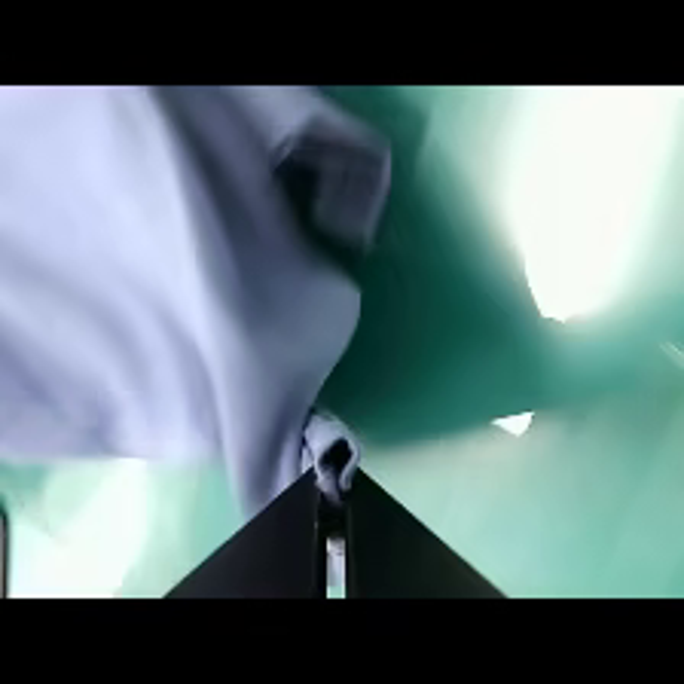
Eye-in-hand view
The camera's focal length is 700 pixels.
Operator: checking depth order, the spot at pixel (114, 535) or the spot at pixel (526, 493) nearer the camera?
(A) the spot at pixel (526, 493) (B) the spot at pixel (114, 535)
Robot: A
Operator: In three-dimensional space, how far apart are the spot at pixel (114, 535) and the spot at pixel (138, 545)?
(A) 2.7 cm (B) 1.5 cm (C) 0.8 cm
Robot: A
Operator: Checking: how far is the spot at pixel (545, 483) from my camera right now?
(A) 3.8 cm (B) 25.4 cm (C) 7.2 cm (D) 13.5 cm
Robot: B
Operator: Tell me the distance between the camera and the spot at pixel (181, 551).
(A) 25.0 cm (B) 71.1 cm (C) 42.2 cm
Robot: C
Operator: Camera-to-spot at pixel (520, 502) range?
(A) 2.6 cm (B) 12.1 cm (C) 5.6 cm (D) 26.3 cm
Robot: D
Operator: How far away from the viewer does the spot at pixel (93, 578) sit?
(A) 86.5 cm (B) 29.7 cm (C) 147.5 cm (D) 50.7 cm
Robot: D
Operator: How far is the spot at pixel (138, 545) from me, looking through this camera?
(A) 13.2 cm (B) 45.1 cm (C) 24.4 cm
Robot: B
